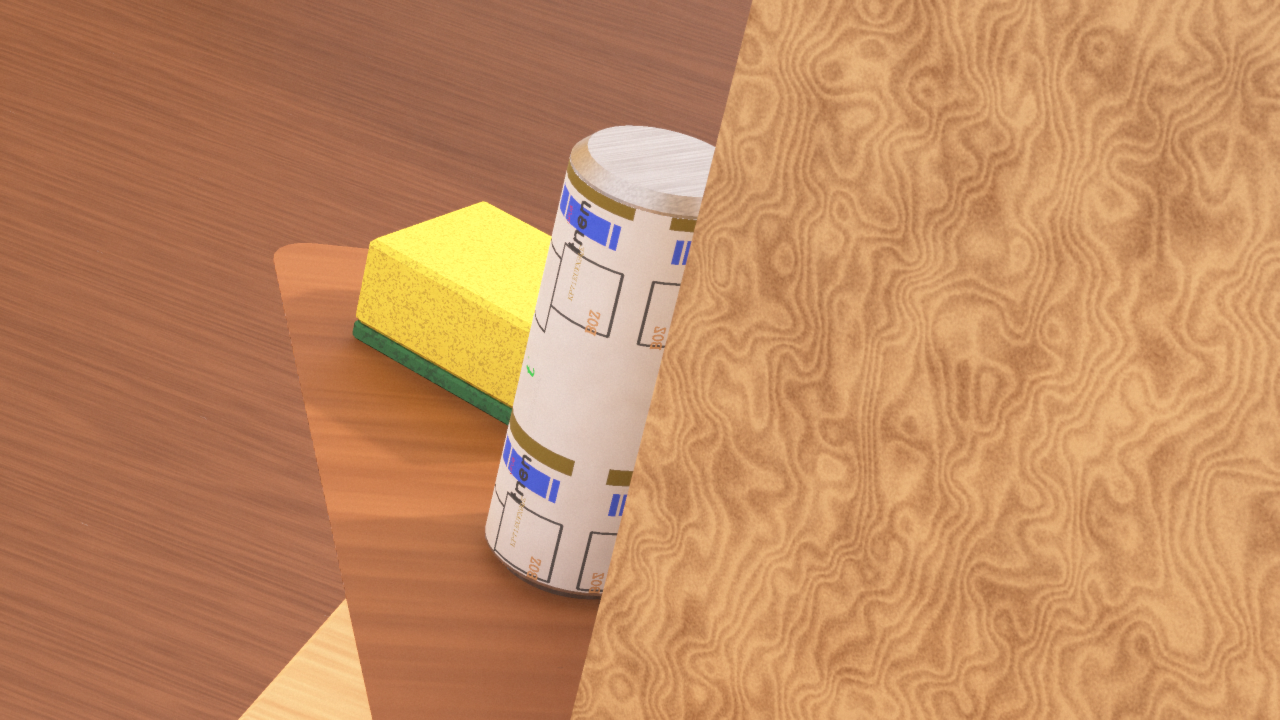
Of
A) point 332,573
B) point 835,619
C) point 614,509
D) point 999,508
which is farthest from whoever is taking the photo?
point 332,573

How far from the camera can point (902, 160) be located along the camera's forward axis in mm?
616

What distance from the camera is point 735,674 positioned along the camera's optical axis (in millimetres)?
682

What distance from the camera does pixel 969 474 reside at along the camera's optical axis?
0.617 meters

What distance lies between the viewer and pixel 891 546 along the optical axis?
63.7 centimetres

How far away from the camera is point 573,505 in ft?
2.713

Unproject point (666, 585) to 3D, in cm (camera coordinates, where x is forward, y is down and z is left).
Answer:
(69.5, 5.5, -0.6)

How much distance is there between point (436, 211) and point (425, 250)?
186.7 centimetres

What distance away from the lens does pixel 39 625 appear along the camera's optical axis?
204.9cm

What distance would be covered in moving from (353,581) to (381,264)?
14.9 centimetres

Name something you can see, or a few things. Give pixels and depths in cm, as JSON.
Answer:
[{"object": "can", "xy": [595, 354], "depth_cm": 80.5}]

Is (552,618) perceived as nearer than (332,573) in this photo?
Yes

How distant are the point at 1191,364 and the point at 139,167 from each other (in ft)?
7.422

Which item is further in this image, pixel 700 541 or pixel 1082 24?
pixel 700 541

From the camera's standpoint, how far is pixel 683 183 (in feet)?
2.604

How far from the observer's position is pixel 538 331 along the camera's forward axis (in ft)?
2.689

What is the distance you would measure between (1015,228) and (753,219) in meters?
0.077

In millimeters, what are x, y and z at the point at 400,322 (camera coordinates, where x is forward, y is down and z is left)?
(944, -12, 79)
